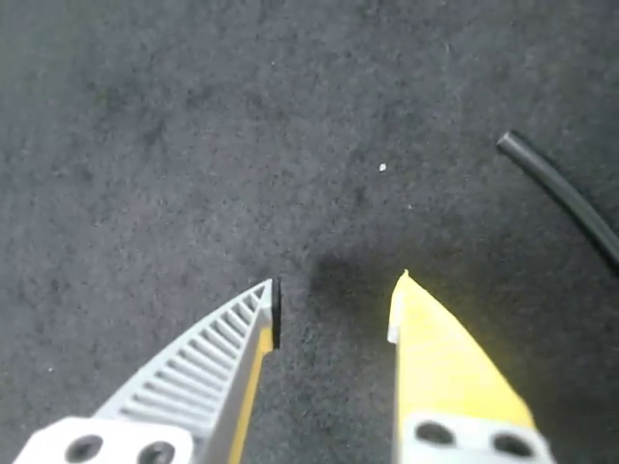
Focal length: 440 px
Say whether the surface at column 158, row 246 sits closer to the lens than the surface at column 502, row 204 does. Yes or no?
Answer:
No.
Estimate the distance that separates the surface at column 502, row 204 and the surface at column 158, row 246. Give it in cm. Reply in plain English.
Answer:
The surface at column 502, row 204 and the surface at column 158, row 246 are 10.6 centimetres apart.
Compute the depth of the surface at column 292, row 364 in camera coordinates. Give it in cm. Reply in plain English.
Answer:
In this image, the depth of the surface at column 292, row 364 is roughly 14.0 centimetres.
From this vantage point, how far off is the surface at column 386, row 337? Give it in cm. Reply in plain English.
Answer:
Judging by eye, the surface at column 386, row 337 is 13.1 centimetres from the camera.
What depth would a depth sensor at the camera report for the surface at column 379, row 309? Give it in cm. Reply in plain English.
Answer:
The estimated depth of the surface at column 379, row 309 from the camera is 13.0 centimetres.
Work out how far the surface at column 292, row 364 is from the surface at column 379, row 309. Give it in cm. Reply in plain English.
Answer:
The actual distance between the surface at column 292, row 364 and the surface at column 379, row 309 is close to 3.4 centimetres.
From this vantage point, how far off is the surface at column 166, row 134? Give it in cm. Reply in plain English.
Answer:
The camera depth at the surface at column 166, row 134 is 14.1 centimetres.
